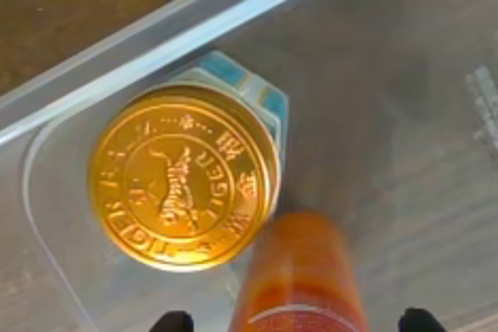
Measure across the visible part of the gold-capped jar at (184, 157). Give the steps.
True span ≈ 3.8 cm
Endpoints: (122, 109), (264, 220)
Span in pixels = √((264 − 122)² + (220 − 109)²) = 180 px
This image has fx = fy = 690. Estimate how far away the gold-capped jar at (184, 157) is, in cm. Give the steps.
Depth = focal length × true span ÷ span in pixels = 690 × 3.8 ÷ 180 = 14.6 cm
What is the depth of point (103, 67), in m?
0.195
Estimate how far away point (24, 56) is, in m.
0.196
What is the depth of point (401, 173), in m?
0.198
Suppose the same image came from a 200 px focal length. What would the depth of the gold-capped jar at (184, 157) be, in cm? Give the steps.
Depth = focal length × true span ÷ span in pixels = 200 × 3.8 ÷ 180 = 4.2 cm
